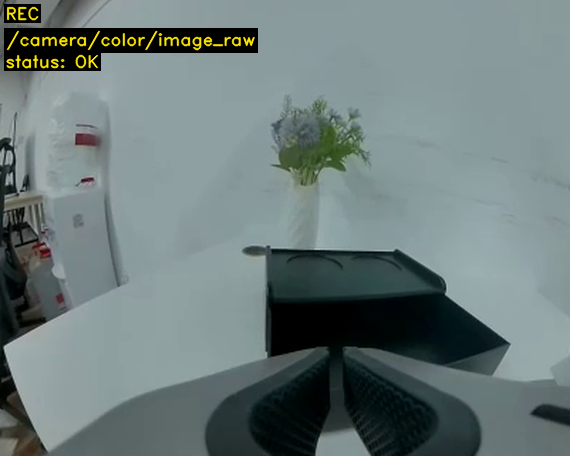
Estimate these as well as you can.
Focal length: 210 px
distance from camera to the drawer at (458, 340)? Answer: around 17.8cm
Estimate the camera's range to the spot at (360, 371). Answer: around 7.8cm
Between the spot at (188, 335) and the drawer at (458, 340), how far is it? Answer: around 33.7cm
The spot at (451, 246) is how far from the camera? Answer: around 42.3cm
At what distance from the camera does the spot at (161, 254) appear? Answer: around 88.4cm
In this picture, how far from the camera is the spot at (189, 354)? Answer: around 22.8cm
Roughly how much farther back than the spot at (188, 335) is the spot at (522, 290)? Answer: around 7.1cm
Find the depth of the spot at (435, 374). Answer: around 5.7cm
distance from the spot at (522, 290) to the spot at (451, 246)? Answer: around 25.0cm
